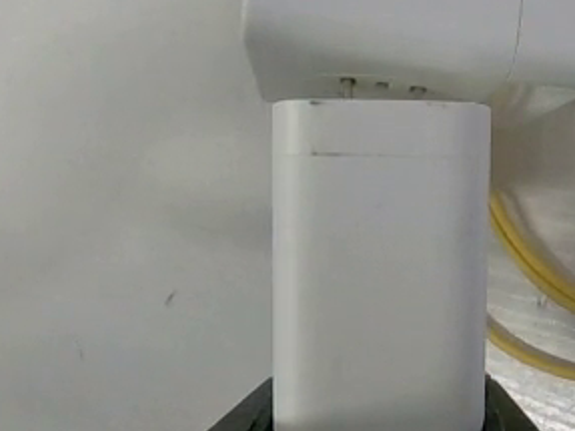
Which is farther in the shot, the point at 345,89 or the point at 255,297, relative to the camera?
the point at 255,297

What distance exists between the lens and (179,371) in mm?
296

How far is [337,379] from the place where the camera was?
0.365ft

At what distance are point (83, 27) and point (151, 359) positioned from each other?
145 mm

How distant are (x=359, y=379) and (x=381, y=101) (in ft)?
0.130

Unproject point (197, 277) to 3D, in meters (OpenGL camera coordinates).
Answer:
(-0.032, -0.023, -0.294)

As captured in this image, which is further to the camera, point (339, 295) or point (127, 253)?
point (127, 253)

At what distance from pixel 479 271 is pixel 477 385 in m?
0.017

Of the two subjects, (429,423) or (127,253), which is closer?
(429,423)

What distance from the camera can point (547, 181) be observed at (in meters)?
0.207

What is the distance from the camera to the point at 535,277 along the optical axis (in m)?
0.205

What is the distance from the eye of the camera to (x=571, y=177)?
0.665 ft

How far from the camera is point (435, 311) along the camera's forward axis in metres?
0.110

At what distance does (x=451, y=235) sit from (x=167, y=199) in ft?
0.687

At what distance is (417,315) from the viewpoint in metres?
0.110

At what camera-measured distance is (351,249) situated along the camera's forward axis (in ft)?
0.366

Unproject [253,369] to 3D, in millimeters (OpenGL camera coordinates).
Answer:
(-11, -53, -272)

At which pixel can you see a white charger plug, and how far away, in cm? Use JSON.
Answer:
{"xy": [375, 303], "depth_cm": 11.1}
